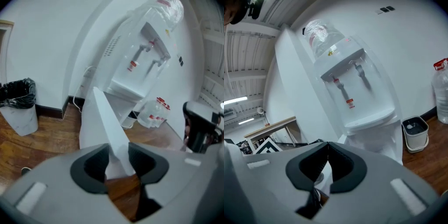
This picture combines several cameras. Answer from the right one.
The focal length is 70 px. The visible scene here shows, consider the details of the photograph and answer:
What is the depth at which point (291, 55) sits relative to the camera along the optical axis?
1.833 ft

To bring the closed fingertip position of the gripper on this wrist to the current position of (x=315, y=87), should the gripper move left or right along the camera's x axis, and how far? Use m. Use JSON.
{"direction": "left", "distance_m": 0.182}

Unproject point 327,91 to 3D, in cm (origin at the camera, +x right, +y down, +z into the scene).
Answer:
(-4.0, -9.9, 31.7)

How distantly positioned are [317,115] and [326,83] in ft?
1.270

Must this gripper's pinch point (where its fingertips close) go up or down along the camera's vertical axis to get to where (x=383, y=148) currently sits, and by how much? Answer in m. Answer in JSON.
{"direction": "down", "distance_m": 0.212}

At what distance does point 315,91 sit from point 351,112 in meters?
0.409

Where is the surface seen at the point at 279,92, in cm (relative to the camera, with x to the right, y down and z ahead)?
(-141.1, -48.3, 126.0)

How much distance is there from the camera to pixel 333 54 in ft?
0.803

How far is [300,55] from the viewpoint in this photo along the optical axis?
559mm

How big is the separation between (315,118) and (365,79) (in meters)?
0.567

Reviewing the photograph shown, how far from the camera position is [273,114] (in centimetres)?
183.3

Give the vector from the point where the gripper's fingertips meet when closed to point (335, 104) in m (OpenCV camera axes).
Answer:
(0.013, -0.088, 0.218)

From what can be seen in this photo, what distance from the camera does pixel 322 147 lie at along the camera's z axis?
8.9 centimetres

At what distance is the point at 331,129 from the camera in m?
0.610

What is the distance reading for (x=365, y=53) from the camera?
20.8cm

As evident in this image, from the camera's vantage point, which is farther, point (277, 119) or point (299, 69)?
point (277, 119)

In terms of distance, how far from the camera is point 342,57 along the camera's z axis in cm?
23.8

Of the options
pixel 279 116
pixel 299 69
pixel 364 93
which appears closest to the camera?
pixel 364 93

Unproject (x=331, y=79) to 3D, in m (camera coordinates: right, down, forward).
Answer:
(-0.019, -0.163, 0.312)

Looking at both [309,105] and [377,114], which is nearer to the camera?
[377,114]

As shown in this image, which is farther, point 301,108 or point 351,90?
point 301,108

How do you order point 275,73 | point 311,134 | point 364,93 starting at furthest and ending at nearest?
point 275,73, point 311,134, point 364,93

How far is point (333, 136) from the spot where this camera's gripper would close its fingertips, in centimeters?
54.8

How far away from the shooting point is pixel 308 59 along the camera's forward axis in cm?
66.3

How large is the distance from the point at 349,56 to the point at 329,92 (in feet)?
0.616

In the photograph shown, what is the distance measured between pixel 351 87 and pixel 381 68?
0.153 meters

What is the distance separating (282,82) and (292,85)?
28.8 centimetres
